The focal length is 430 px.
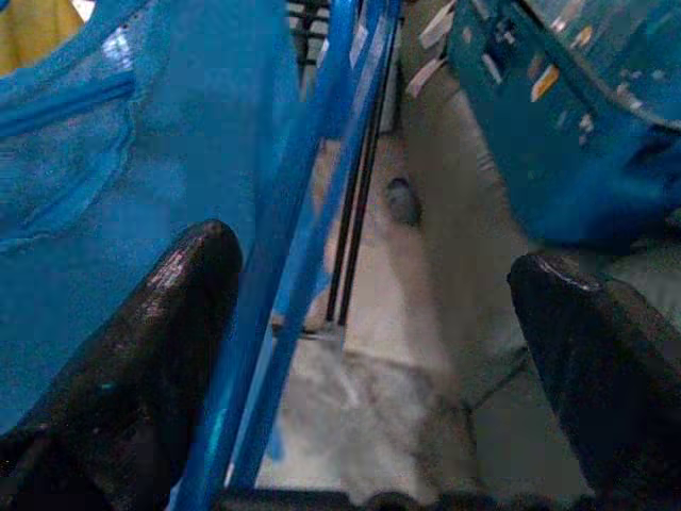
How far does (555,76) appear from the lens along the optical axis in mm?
502

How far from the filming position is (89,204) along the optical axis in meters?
0.192

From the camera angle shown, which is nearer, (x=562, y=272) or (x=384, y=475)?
(x=562, y=272)

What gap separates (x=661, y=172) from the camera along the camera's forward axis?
0.418 metres

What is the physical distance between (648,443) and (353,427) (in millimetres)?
705

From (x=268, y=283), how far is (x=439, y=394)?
74.3 cm

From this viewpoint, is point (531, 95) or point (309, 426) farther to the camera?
point (309, 426)

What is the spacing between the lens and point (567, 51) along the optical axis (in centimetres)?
48.5

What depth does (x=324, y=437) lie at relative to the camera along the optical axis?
2.293 ft

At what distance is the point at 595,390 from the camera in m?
0.073

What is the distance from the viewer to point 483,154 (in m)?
0.677

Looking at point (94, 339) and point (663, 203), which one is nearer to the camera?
point (94, 339)

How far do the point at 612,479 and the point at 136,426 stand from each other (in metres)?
0.072

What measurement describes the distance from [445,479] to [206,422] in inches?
28.12

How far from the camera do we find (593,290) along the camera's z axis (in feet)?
0.250

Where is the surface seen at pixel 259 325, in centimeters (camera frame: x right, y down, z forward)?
(-1.9, 1.7, 10.3)

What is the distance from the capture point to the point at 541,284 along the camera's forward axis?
3.52 inches

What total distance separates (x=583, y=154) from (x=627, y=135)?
0.050 m

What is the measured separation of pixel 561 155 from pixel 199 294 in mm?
504

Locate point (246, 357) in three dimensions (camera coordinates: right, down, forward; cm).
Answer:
(-2.1, 2.3, 9.7)

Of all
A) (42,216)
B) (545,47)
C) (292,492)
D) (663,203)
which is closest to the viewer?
(292,492)

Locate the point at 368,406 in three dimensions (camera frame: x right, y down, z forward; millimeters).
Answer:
(49, 262, 745)

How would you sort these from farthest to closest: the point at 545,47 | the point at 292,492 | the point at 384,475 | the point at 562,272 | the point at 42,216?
1. the point at 384,475
2. the point at 545,47
3. the point at 42,216
4. the point at 562,272
5. the point at 292,492
